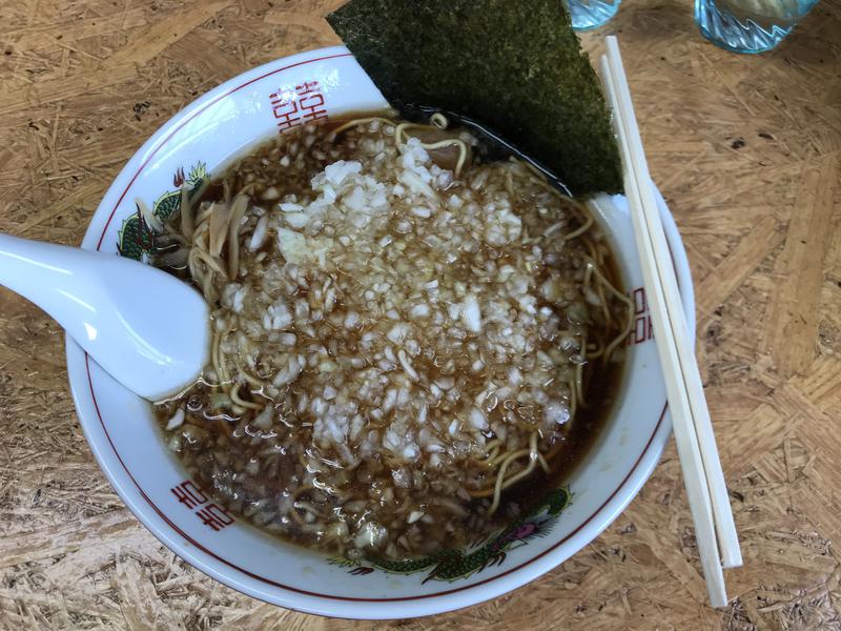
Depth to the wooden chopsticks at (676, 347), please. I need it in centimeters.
Approximately 28.1 centimeters.
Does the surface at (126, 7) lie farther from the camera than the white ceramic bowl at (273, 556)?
Yes.
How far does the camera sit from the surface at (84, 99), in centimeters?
Approximately 40.7 centimeters.
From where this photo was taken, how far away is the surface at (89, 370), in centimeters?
Approximately 29.5 centimeters.
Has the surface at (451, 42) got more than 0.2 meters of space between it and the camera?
Yes.
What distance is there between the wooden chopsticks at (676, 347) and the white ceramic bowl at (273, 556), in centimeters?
Approximately 16.2 centimeters.
